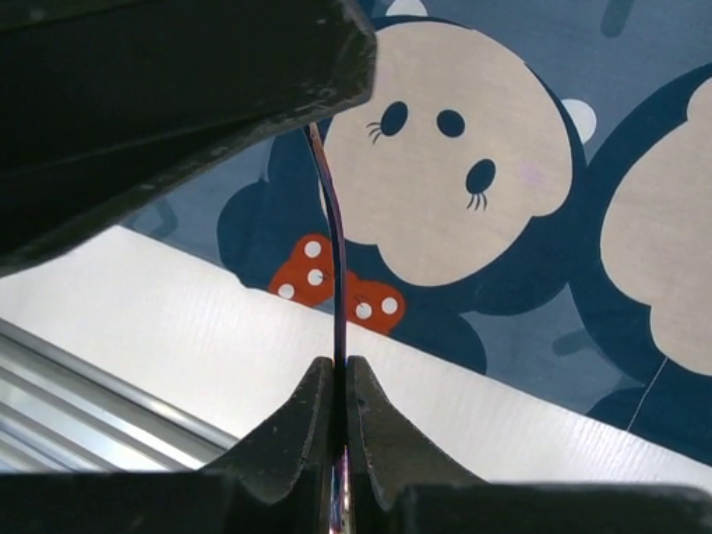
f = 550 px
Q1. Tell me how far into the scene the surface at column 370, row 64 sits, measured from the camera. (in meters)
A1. 0.101

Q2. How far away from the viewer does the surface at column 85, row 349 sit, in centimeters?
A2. 39.4

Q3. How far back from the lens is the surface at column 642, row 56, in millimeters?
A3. 260

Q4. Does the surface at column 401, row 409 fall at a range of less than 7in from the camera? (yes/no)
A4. No.

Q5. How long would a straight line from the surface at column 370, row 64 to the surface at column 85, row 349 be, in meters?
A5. 0.368

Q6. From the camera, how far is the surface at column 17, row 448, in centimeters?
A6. 42.7

